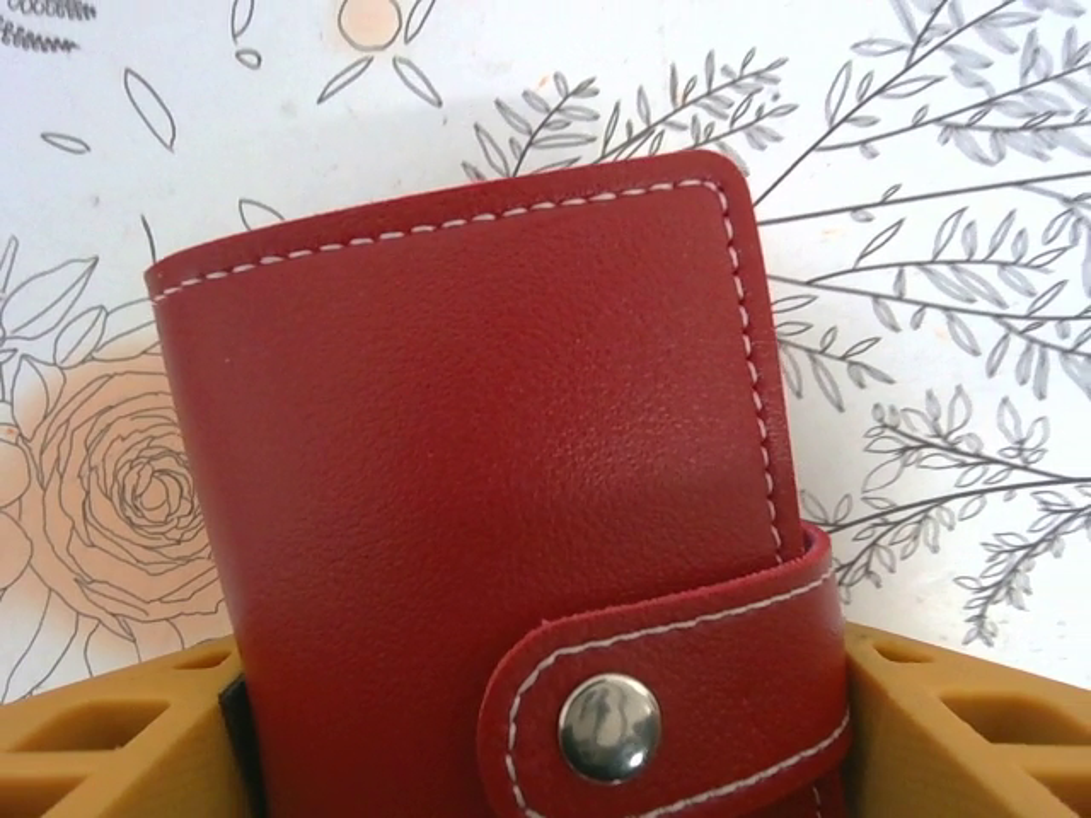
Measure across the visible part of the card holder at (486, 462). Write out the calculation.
Physical size ≈ 6.0 cm
Opposite edges: (226, 595), (791, 468)
Size in pixels = sqrt((791 - 226)^2 + (595 - 468)^2) = 579 px
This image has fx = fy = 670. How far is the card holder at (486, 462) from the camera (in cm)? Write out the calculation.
Distance = focal length * physical size / size in pixels = 670 * 6.0 / 579 = 6.9 cm
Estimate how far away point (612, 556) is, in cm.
6.6
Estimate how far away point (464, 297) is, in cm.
6.4
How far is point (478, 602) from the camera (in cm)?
6.4
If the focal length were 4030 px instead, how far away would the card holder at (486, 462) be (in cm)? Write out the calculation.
Distance = focal length * physical size / size in pixels = 4030 * 6.0 / 579 = 41.8 cm
